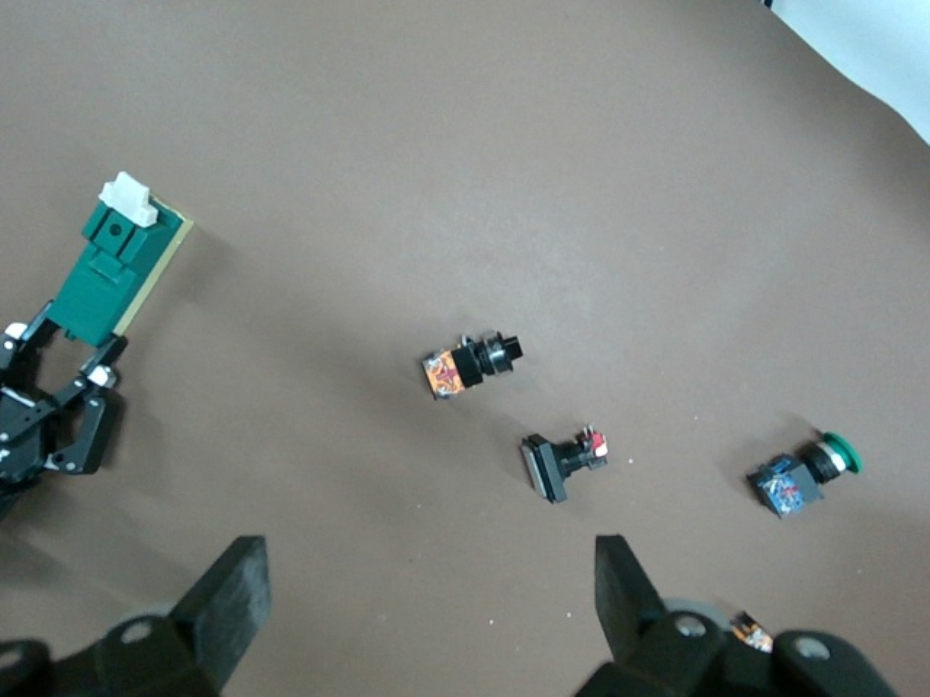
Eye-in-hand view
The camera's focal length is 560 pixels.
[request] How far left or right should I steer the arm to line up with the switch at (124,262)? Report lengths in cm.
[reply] left 23.6
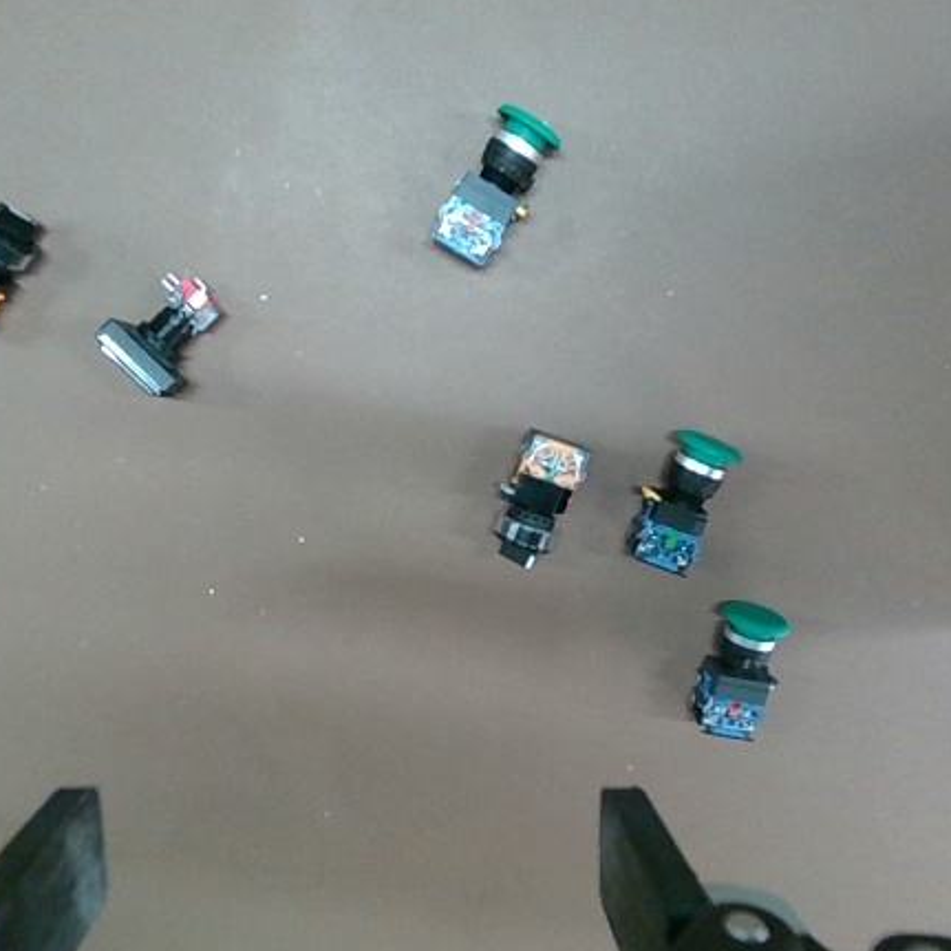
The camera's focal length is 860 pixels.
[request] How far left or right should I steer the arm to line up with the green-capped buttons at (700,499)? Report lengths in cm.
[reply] right 18.4
